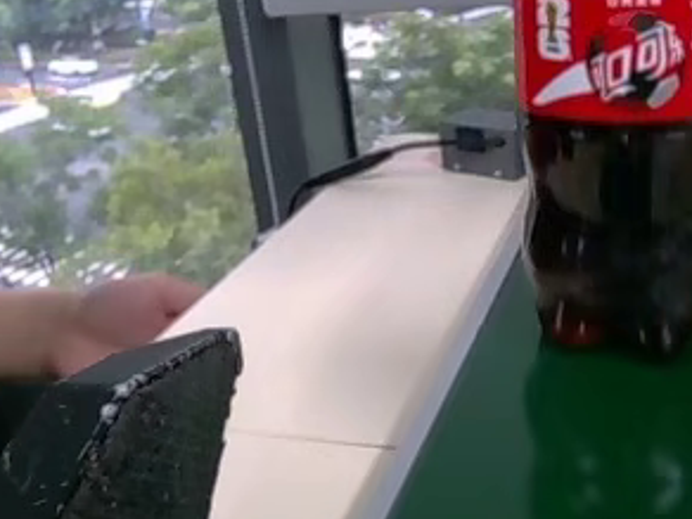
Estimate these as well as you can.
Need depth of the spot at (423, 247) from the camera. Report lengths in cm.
51.0
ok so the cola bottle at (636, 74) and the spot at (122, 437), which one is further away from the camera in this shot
cola bottle at (636, 74)
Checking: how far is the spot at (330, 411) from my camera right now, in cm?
37.0
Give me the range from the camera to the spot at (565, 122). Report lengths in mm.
234
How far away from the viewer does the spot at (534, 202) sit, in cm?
25.8
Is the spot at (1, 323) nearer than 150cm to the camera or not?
yep
